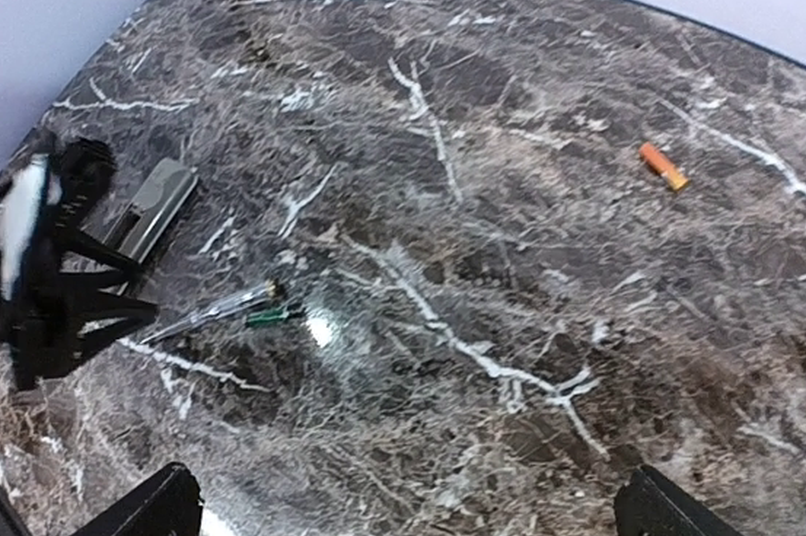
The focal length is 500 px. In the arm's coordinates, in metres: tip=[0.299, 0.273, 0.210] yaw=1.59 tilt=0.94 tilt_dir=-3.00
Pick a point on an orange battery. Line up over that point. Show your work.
Orange battery: pixel (653, 158)
Spot straight below the gripper: (468, 492)
Offset right in the image ≈ 0.149 m
Offset up in the image ≈ 0.215 m
Image right, in the arm's axes = (cos(yaw), sin(yaw)) = (cos(1.59), sin(1.59)) = (-0.019, 1.000)
Image up, in the arm's axes = (-sin(yaw), cos(yaw)) = (-1.000, -0.019)
Move = offset right * image right + offset up * image up = 0.149 * (-0.019, 1.000) + 0.215 * (-1.000, -0.019) = (-0.218, 0.145) m
New position = tip + move = (0.299, 0.273) + (-0.218, 0.145) = (0.081, 0.418) m
Length of the move = sqrt((-0.218)^2 + 0.145^2) = 0.262 m
Lined up before moving (within 0.02 m)? 0.262 >= 0.02, so no
